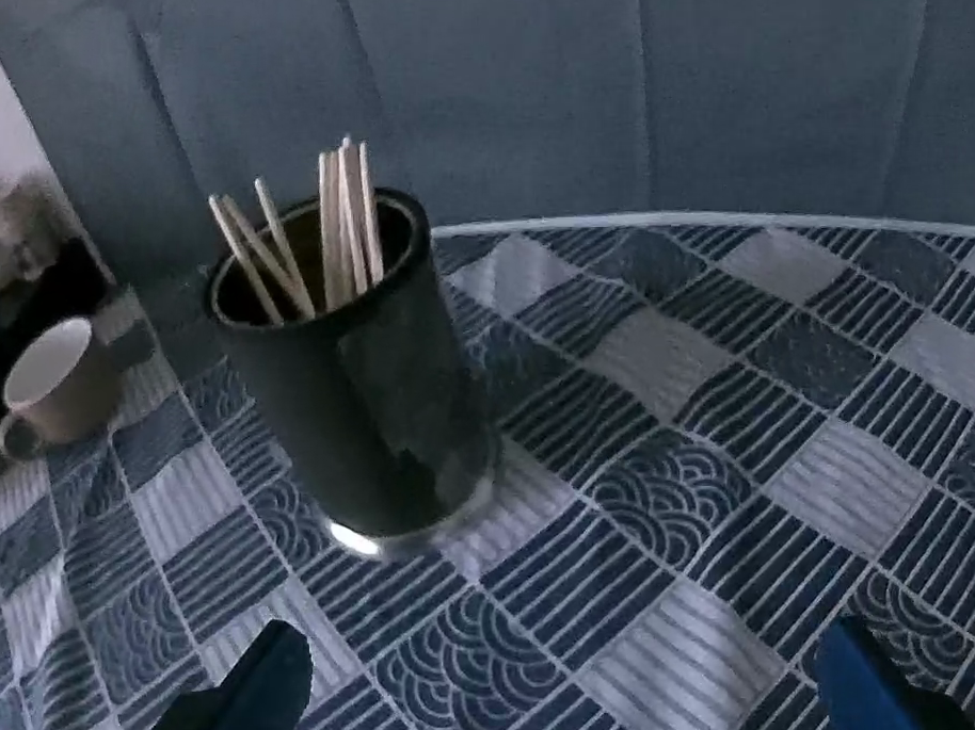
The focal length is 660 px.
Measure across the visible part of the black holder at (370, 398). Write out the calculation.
Physical span ≈ 9.8 cm
Edge pixels: (268, 427), (458, 343)
Apparent span = √((458 − 268)² + (427 − 343)²) = 208 px
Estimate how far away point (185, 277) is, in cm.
57.8
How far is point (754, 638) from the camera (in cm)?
30.2
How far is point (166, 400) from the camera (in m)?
0.464
